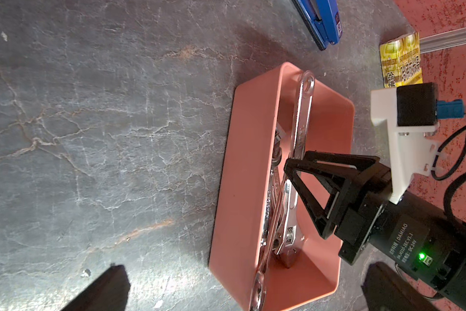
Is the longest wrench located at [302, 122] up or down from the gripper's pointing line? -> Down.
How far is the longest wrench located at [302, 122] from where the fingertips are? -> Approx. 20.4 cm.
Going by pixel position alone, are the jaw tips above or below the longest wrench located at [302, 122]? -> Below.
